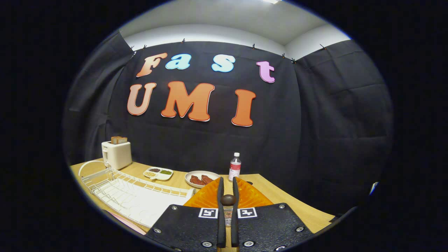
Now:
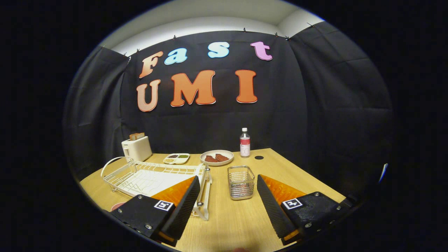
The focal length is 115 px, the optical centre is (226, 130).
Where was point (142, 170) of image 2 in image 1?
[120, 179]
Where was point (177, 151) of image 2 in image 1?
[160, 165]
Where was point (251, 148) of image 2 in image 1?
[240, 173]
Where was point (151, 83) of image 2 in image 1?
[146, 85]
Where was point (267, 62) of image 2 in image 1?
[268, 84]
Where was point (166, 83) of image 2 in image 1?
[162, 89]
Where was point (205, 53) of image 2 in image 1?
[209, 65]
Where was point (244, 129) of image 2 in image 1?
[236, 154]
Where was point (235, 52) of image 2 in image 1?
[239, 69]
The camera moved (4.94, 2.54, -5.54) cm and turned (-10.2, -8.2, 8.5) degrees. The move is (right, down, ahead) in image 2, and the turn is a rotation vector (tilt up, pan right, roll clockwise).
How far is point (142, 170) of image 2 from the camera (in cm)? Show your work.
Same point in image 1: (120, 179)
Lens distortion: too large to triangulate
Depth ≈ 44.2 cm
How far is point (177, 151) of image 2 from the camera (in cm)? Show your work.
Same point in image 1: (160, 165)
Lens distortion: too large to triangulate
Depth ≈ 85.2 cm
